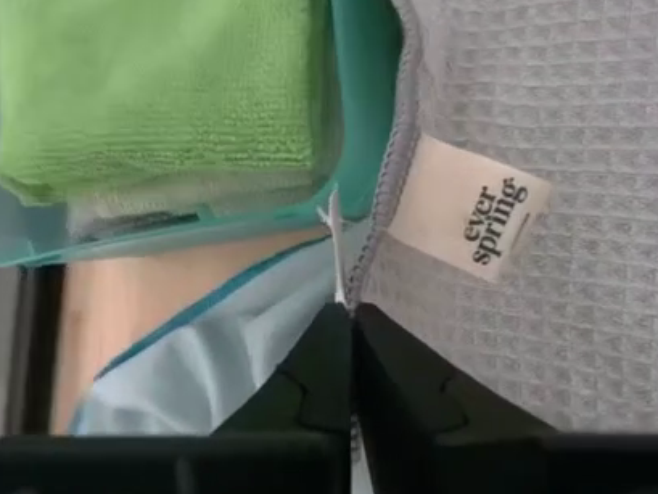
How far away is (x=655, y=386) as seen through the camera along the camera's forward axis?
0.493ft

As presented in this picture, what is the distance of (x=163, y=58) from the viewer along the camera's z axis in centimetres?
14.0

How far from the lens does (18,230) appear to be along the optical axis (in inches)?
8.61

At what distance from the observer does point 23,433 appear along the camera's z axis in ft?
0.917

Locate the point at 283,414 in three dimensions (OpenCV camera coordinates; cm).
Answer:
(-0.5, 2.0, 6.2)

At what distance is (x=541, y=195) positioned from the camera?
16.7 cm

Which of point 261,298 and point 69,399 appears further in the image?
point 69,399

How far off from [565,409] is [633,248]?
0.052m

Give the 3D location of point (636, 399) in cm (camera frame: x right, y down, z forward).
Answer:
(8.7, 4.4, 15.2)

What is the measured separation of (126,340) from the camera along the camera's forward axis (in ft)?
0.884

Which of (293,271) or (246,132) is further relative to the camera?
(293,271)

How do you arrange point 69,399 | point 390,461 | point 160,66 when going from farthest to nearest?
point 69,399
point 160,66
point 390,461

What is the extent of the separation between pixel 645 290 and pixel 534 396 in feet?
0.148

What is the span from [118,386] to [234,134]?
16.0 cm

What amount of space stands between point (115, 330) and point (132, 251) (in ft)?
0.219

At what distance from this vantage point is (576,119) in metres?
0.164

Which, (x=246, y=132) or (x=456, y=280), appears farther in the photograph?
(x=456, y=280)

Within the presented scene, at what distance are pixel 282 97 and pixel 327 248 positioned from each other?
0.076 meters

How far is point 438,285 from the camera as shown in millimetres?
177

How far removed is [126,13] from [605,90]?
0.146 meters

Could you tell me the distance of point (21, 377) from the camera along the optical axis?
28.4cm

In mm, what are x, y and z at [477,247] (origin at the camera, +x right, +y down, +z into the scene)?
(48, 0, 173)

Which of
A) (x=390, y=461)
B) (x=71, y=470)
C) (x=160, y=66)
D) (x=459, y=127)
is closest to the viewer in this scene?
(x=71, y=470)
